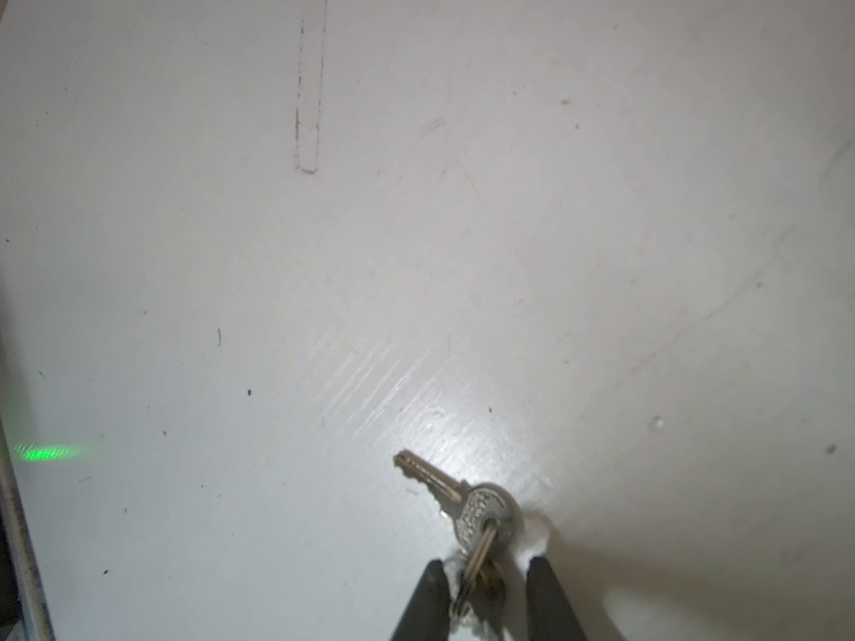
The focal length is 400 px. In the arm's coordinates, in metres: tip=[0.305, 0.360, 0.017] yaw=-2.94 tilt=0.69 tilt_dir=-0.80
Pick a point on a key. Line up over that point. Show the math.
Key: at (487, 599)
Spot straight below the gripper: (483, 581)
Offset right in the picture ≈ -0.004 m
Offset up in the picture ≈ -0.007 m
Picture right, in the arm's axes = (cos(yaw), sin(yaw)) = (cos(-2.94), sin(-2.94)) = (-0.980, -0.200)
Picture up, in the arm's axes = (-sin(yaw), cos(yaw)) = (0.200, -0.980)
Move = offset right · picture right + offset up · picture up = -0.004 · (-0.980, -0.200) + (-0.007) · (0.200, -0.980) = (0.003, 0.008) m
New position = tip + move = (0.305, 0.360) + (0.003, 0.008) = (0.308, 0.368) m
Distance to move = √(0.003² + 0.008²) = 0.009 m
Lined up before moving (within 0.02 m)? 0.009 < 0.02, so yes
